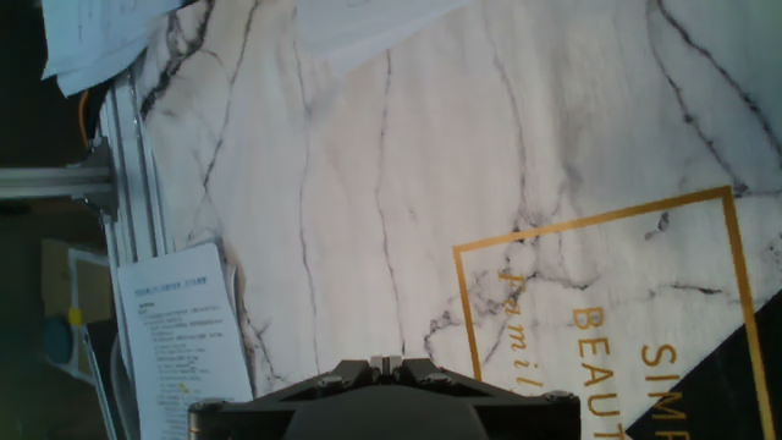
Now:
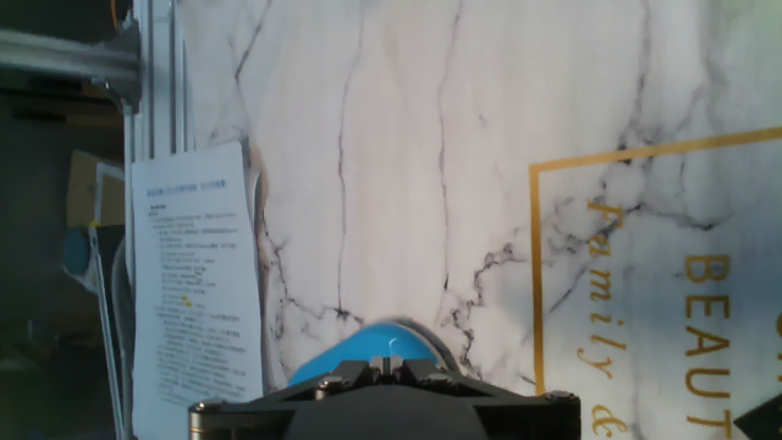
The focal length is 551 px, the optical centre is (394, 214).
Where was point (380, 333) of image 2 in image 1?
hidden
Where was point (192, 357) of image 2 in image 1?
out of view
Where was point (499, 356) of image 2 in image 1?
hidden
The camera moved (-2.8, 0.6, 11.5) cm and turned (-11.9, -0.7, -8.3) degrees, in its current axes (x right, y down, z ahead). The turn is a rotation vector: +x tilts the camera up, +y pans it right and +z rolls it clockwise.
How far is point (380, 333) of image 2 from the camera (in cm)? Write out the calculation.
Same point in image 1: hidden, so can't triangulate
Depth by eye ~ 33.1 cm
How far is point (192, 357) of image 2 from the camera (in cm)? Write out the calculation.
Same point in image 1: out of view, so can't triangulate
Depth by eye ~ 50.6 cm
